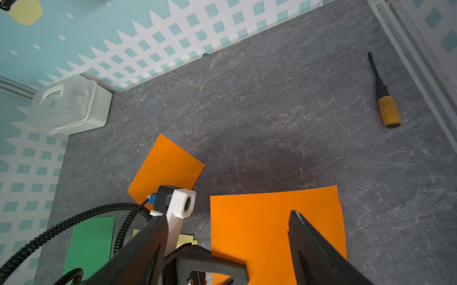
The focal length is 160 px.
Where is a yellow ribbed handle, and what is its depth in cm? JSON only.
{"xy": [388, 106], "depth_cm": 29.0}
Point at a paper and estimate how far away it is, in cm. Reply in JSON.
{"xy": [89, 247], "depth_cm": 47.3}
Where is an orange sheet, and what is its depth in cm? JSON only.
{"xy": [250, 218], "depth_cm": 19.7}
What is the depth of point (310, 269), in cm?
7.3
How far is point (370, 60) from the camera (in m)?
0.336
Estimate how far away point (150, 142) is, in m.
0.507
